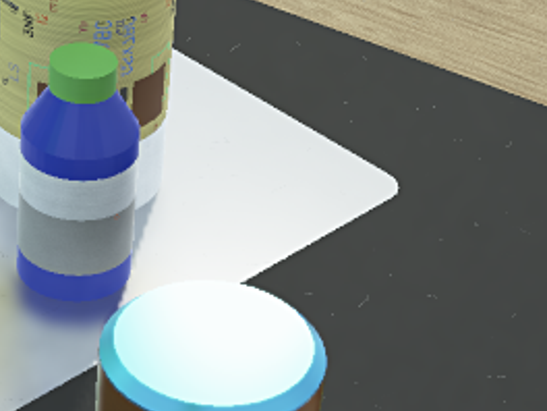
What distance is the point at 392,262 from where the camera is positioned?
3.593ft

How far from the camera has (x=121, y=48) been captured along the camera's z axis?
3.442 ft

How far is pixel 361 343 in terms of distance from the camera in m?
1.041

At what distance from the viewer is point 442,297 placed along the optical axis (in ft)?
3.529
